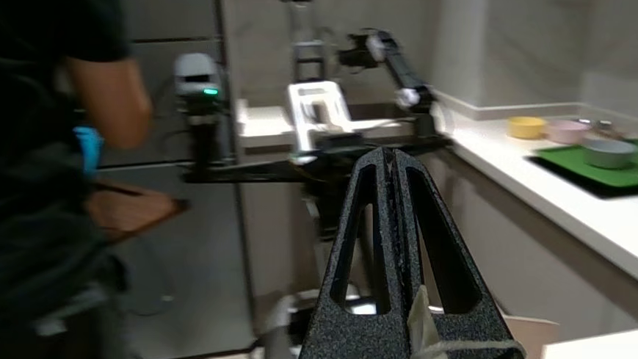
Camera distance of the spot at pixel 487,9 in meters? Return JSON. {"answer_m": 1.47}
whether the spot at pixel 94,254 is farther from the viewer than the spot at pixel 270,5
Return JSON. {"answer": false}
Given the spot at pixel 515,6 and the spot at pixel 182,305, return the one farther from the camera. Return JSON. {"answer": "spot at pixel 182,305"}
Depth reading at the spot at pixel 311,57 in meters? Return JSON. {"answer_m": 1.38}
